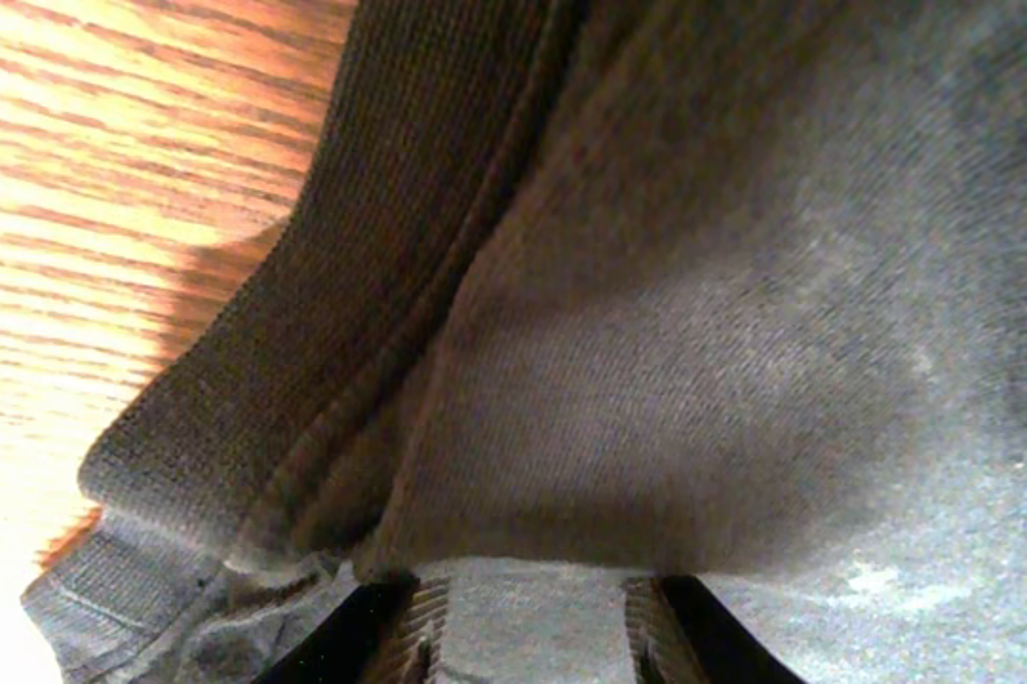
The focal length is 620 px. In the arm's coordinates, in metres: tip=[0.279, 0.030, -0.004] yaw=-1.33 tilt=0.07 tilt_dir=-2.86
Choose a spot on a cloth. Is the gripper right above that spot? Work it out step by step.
Cloth: pixel (685, 314)
Where the gripper would land: (536, 561)
Offset right in the image ≈ 0.019 m
Offset up in the image ≈ 0.041 m
Image right, in the arm's axes = (cos(yaw), sin(yaw)) = (cos(-1.33), sin(-1.33)) = (0.238, -0.971)
Image up, in the arm's axes = (-sin(yaw), cos(yaw)) = (0.971, 0.238)
Move = offset right * image right + offset up * image up = 0.019 * (0.238, -0.971) + 0.041 * (0.971, 0.238) = (0.044, -0.009) m
Target = tip + move = (0.279, 0.030) + (0.044, -0.009) = (0.323, 0.021) m
Distance to move = sqrt(0.044^2 + (-0.009)^2) = 0.045 m
Lined up (within 0.02 m)? 0.045 >= 0.02, so no
